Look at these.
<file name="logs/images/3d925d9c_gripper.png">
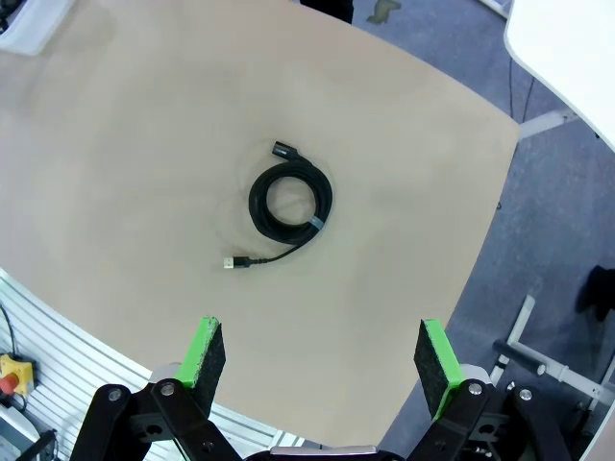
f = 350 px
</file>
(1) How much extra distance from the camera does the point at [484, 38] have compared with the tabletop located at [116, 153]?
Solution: Roughly 36.8 inches
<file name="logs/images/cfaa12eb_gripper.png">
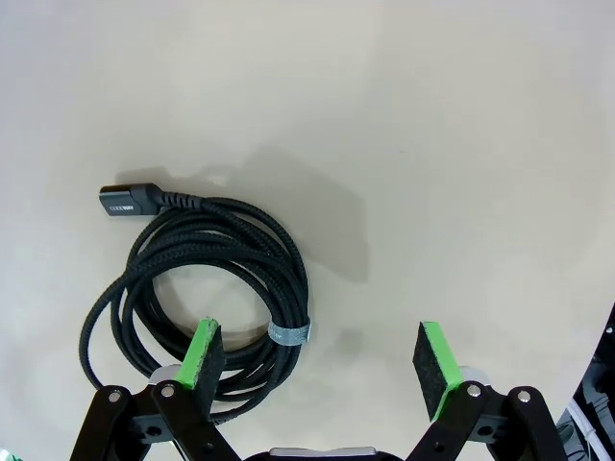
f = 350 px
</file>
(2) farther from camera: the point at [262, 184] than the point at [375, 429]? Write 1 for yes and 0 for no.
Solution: 0
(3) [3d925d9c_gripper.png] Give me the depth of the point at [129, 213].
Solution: Roughly 17.8 inches
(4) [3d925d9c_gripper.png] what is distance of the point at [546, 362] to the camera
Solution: Roughly 43.3 inches
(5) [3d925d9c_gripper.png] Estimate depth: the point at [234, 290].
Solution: Roughly 18.2 inches
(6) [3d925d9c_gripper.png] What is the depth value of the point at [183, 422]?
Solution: Roughly 3.2 inches
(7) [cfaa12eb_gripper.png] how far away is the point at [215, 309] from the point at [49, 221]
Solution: Roughly 4.7 inches
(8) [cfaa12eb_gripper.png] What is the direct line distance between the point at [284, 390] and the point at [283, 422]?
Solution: Roughly 1.3 inches
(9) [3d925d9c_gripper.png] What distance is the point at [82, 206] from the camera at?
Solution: Roughly 17.6 inches
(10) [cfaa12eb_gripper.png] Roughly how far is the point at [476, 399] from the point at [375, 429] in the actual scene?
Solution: Roughly 6.6 inches
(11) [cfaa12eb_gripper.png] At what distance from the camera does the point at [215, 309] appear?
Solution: Roughly 7.5 inches
